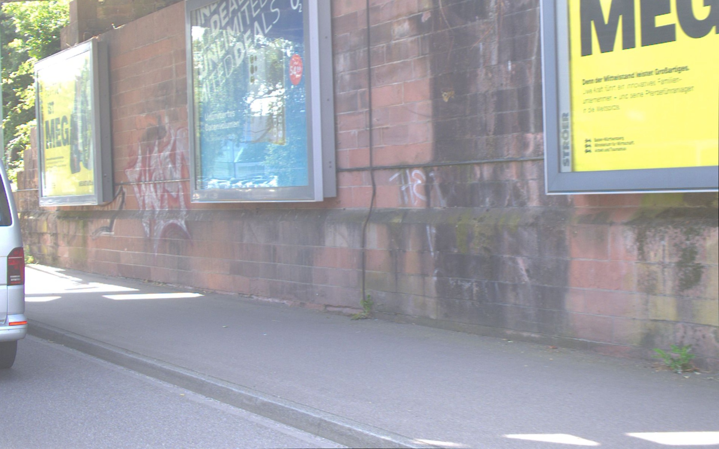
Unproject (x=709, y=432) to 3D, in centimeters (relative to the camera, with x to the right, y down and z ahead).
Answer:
(205, 123, 746)

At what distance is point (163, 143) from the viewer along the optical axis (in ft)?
63.5

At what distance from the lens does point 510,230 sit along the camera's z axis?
11580 millimetres

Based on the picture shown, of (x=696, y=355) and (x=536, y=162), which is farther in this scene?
(x=536, y=162)

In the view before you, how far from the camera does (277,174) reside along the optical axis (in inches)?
608

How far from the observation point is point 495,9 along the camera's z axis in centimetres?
1172

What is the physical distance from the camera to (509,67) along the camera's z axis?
38.2 ft

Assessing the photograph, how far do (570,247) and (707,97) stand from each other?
212cm

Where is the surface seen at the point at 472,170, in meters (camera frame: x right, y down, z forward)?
(1.10, -0.47, 12.21)

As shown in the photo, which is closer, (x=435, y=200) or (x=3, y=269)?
(x=3, y=269)

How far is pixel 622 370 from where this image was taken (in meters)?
9.90

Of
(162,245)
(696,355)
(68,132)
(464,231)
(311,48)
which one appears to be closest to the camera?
(696,355)

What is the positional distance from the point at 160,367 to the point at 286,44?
17.6 ft

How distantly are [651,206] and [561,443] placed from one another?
324 cm

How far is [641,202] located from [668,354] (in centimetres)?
123

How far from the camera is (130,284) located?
20.3 m

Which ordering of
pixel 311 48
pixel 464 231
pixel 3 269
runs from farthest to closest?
1. pixel 311 48
2. pixel 464 231
3. pixel 3 269

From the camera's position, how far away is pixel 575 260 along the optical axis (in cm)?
1075

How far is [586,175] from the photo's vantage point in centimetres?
1030

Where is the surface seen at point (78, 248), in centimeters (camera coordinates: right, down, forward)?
(-508, 52, 2337)

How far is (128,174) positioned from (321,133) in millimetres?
6999

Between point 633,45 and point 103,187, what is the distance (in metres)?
14.1
